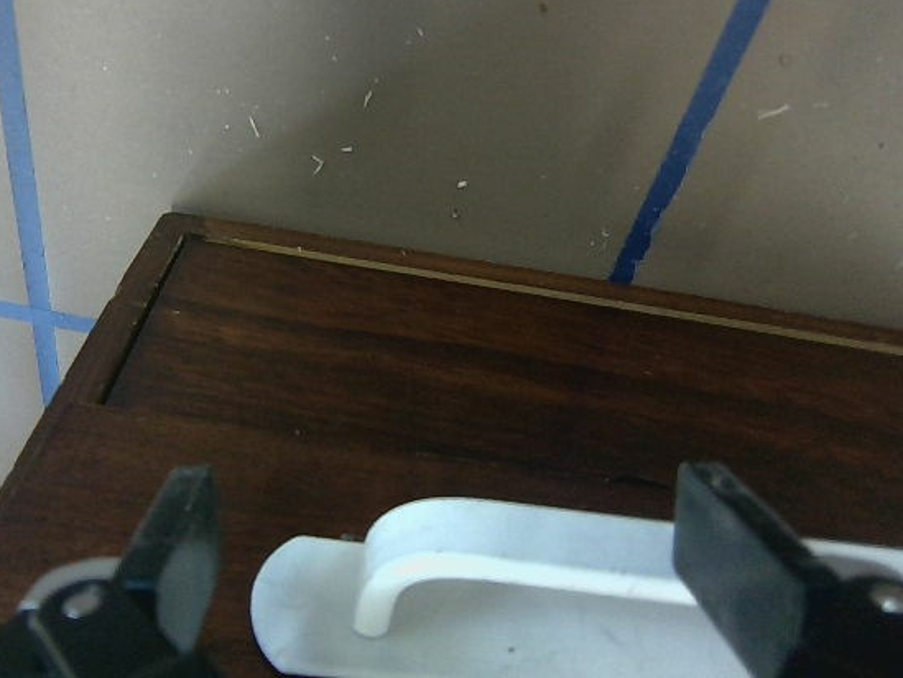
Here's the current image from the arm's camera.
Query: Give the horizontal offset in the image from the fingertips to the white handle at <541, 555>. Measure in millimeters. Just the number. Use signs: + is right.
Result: 21
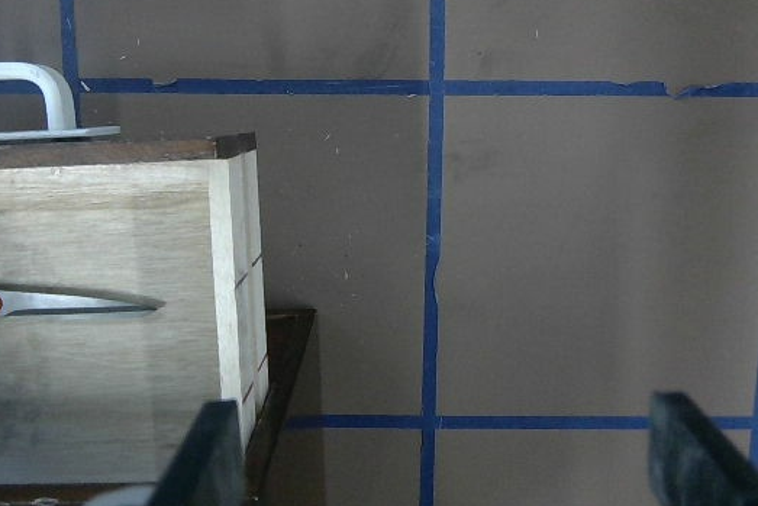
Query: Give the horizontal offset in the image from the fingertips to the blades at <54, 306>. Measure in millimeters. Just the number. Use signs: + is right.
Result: -185
